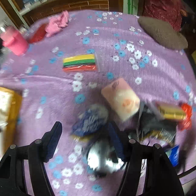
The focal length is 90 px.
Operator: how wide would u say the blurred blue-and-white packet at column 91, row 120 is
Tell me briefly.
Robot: About 4.5 centimetres.
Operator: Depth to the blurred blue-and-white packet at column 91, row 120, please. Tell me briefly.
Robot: About 16.8 centimetres from the camera.
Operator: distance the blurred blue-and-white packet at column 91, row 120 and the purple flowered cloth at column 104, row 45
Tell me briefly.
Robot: Estimated: 20.7 centimetres.
